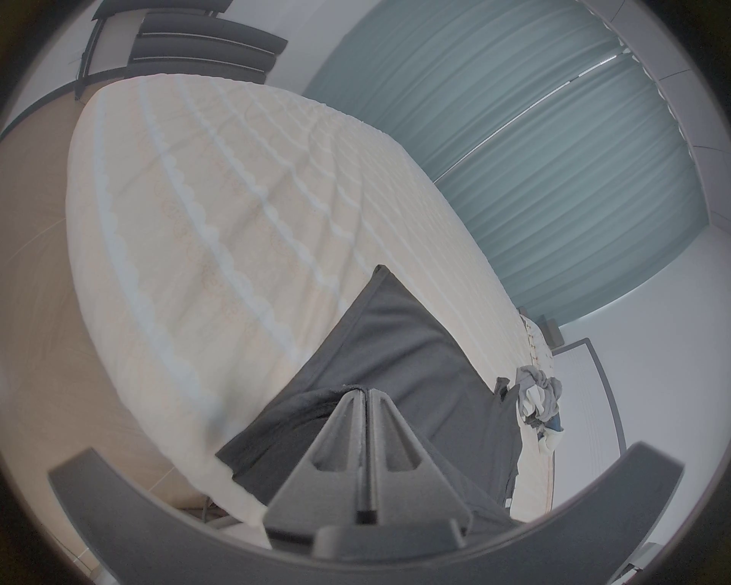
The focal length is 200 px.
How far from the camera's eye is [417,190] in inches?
28.12

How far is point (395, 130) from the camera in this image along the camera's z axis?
135.2 centimetres

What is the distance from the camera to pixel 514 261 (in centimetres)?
139.8

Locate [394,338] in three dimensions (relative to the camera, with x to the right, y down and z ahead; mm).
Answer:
(35, 56, 237)

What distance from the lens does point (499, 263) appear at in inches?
57.60

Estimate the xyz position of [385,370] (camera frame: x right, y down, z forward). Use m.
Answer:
(0.022, 0.084, 0.205)

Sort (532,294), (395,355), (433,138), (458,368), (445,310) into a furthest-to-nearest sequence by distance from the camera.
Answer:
1. (532,294)
2. (433,138)
3. (445,310)
4. (458,368)
5. (395,355)

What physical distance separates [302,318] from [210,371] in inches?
3.45

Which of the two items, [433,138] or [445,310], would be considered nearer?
[445,310]

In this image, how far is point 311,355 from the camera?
165 millimetres

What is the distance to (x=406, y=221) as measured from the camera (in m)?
0.46

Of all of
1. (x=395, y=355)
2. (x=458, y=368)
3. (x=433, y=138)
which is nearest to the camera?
(x=395, y=355)

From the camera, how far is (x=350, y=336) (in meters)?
0.20

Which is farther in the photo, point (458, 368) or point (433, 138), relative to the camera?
point (433, 138)

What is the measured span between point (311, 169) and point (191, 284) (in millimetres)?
261

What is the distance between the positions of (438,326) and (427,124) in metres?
1.69

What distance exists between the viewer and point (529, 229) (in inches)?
48.40

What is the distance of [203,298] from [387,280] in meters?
0.22

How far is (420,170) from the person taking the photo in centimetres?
111.7

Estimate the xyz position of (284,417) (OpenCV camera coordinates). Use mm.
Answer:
(-53, 82, 111)

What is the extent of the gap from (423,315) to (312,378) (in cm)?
20.4

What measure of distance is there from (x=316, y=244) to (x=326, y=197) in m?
0.10

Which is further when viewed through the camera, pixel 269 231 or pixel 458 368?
pixel 458 368
